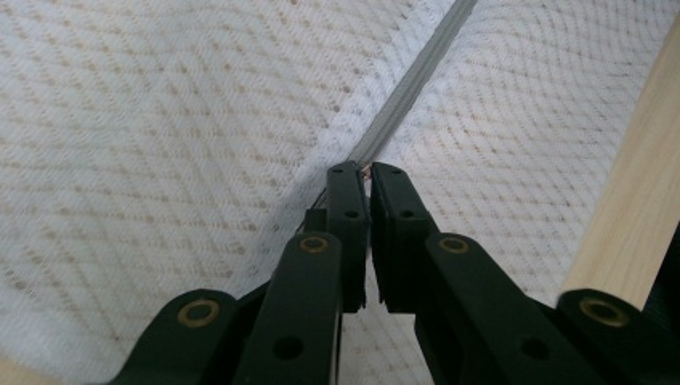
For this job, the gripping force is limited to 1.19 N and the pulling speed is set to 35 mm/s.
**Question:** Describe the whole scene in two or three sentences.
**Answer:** A dark two-fingered gripper reaches over a pale, textured mesh fabric, with its fingertips close together. A long grey strip that looks like a zipper runs diagonally across the fabric from the fingertips toward the top of the view. A light wooden edge is visible on the right.

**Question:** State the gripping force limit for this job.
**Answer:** 1.19 N

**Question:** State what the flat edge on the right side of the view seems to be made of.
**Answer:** Wood

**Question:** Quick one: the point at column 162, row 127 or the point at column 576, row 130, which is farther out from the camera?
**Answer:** point at column 576, row 130

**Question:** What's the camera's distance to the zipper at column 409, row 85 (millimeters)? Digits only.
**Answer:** 126

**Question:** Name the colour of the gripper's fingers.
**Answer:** Black

